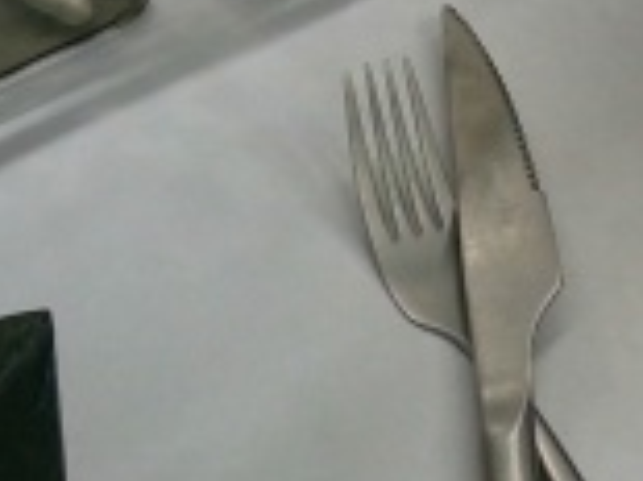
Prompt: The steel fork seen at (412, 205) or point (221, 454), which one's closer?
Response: Point (221, 454)

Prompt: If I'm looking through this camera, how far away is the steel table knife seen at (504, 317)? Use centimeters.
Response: About 19.8 cm

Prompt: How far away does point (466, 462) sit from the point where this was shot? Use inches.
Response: About 7.1 in

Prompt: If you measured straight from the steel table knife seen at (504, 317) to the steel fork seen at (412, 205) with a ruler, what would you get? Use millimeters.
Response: About 37 mm

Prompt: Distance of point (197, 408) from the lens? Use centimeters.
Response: About 18.0 cm

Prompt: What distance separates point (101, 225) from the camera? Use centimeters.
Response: About 20.3 cm

